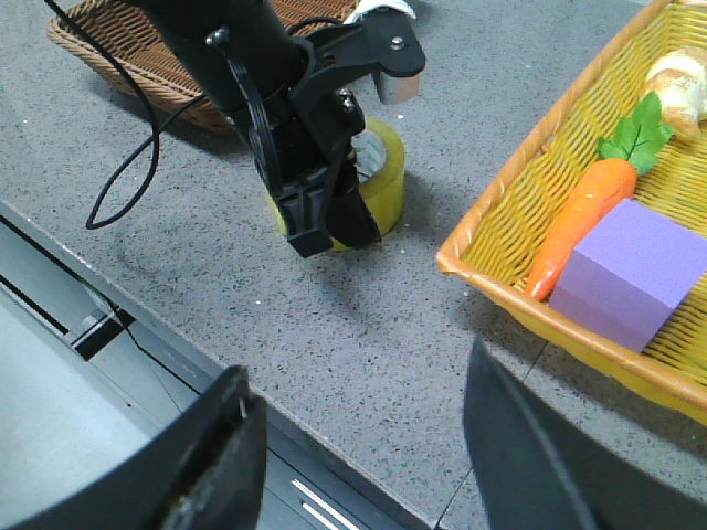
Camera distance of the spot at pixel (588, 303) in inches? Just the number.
12.9
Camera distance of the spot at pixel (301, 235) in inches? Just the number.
12.0
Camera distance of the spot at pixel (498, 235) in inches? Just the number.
13.9
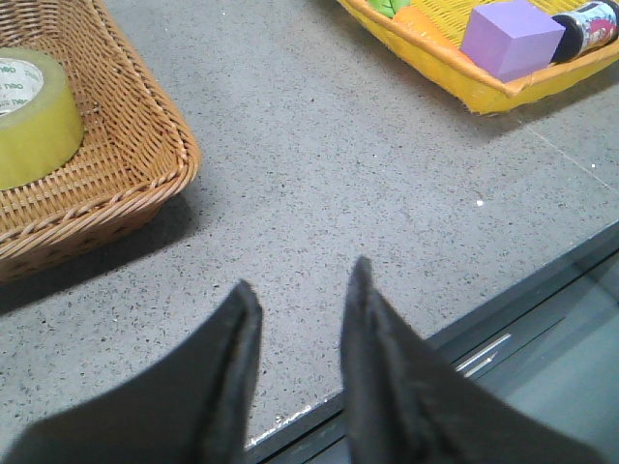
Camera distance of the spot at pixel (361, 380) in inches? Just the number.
4.0
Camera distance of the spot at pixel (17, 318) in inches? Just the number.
11.5
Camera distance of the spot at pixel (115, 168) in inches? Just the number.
14.2
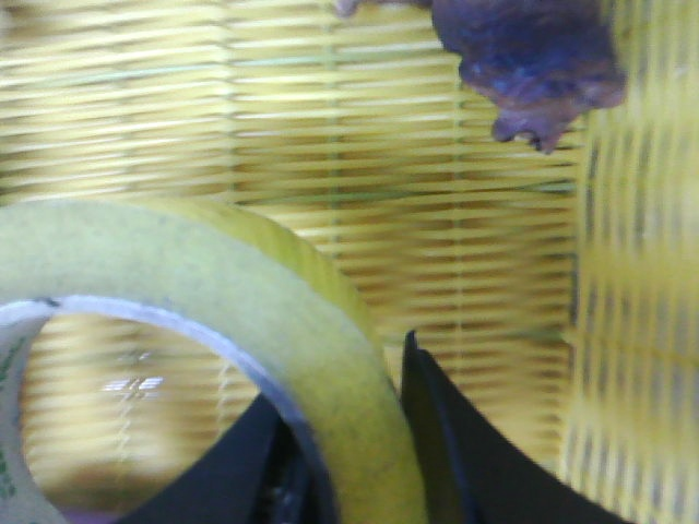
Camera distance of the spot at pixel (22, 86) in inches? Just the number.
6.8
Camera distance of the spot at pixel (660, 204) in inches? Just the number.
5.6
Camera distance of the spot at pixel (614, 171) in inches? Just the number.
6.1
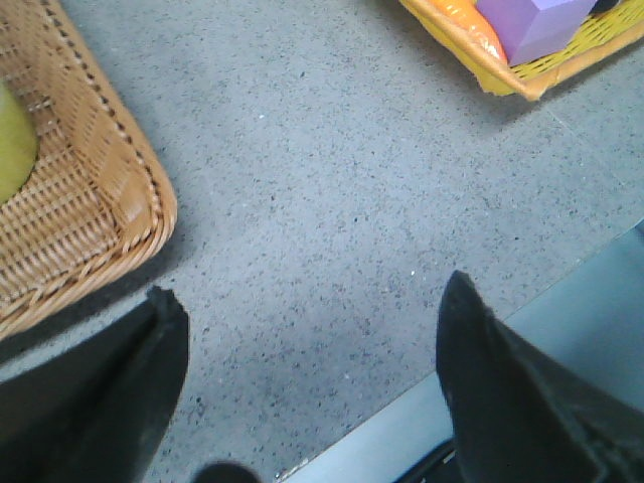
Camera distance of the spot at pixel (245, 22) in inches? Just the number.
16.8
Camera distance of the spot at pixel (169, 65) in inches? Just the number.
15.8
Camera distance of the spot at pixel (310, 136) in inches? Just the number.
15.0
